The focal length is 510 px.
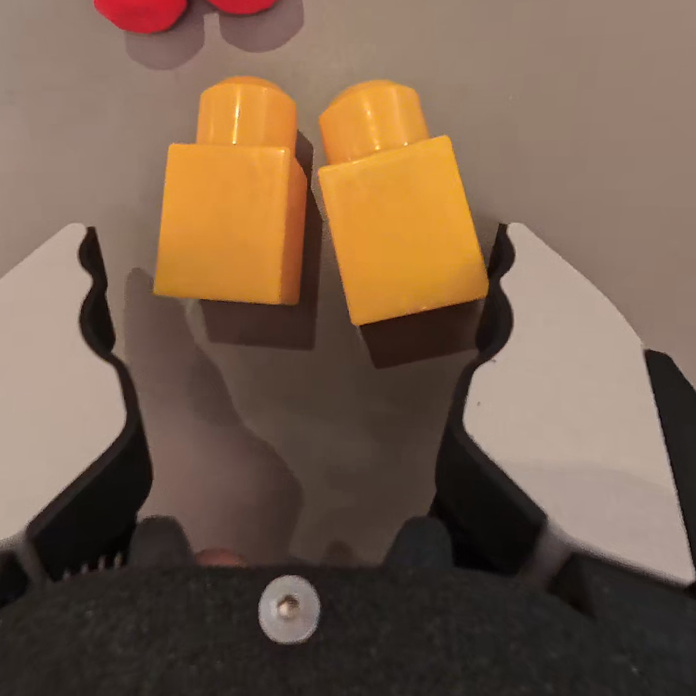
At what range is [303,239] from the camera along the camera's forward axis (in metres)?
0.147

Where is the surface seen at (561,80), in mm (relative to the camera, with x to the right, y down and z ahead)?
(60, -77, 139)

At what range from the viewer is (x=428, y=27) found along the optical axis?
0.456 feet

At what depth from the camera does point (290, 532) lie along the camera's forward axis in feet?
0.508

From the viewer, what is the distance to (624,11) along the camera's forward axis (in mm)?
136

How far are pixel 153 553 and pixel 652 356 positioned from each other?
80mm

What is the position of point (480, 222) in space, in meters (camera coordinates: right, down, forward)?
(0.037, -0.037, 0.144)

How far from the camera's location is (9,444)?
0.068m

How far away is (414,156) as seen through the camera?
113 millimetres

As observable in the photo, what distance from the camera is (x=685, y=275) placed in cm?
14.2

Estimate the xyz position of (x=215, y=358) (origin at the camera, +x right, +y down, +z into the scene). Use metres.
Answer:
(-0.041, 0.001, 0.152)

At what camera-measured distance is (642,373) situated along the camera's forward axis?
0.087m

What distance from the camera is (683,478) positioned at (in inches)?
2.90

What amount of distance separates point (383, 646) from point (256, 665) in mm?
12
